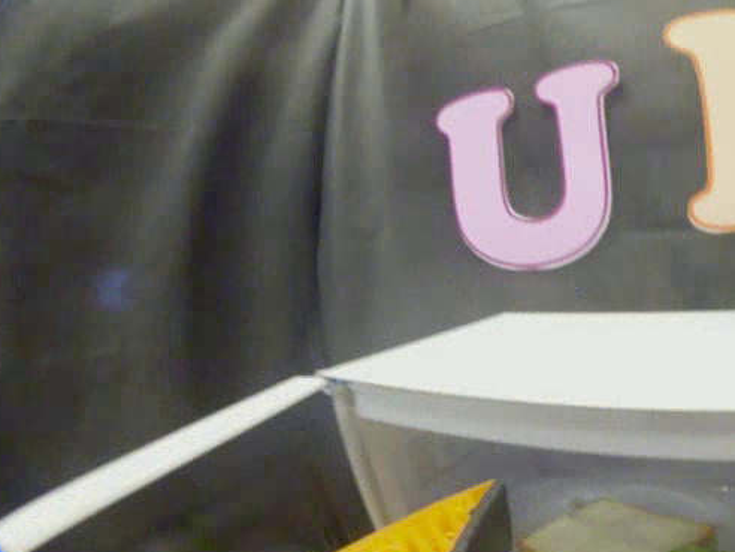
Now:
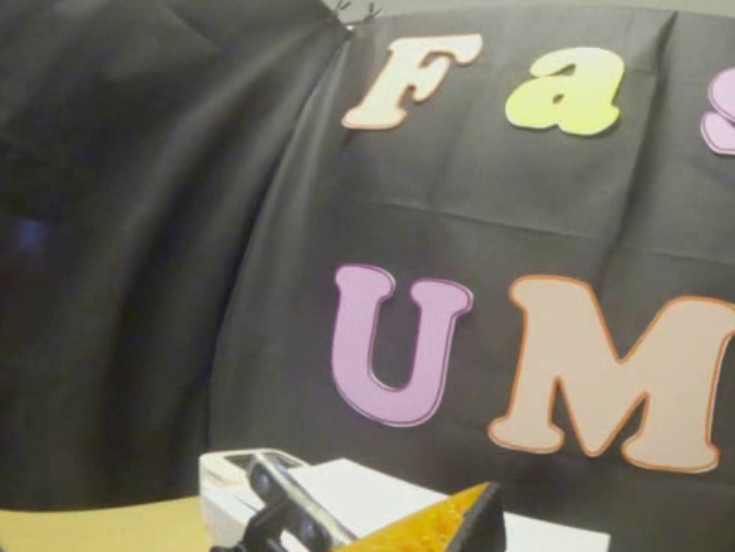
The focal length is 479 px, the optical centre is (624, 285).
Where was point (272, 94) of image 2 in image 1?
[305, 0]
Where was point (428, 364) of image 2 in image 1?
[582, 168]
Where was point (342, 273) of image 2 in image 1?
[444, 115]
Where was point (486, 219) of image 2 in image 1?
[604, 1]
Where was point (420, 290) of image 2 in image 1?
[548, 87]
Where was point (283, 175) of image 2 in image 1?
[344, 64]
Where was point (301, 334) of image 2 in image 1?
[417, 199]
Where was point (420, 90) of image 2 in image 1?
out of view
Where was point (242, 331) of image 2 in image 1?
[345, 230]
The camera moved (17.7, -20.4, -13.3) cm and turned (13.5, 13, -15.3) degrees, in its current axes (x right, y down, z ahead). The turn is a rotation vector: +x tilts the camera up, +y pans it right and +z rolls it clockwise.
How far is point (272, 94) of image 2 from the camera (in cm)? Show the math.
In image 1: (305, 0)
Lens distortion: too large to triangulate
Depth by eye ≈ 81.8 cm
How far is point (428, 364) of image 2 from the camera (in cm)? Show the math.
In image 1: (582, 168)
Lens distortion: too large to triangulate
Depth by eye ≈ 75.7 cm
